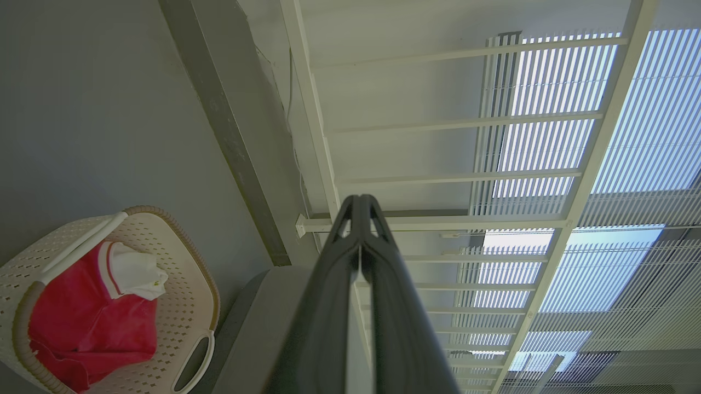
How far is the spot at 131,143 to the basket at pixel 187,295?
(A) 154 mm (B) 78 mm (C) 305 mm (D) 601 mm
(C) 305 mm
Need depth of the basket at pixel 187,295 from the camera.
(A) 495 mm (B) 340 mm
(A) 495 mm
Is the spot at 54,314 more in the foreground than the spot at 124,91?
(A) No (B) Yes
(B) Yes
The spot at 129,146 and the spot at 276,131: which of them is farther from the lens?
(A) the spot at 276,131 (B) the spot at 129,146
(A) the spot at 276,131
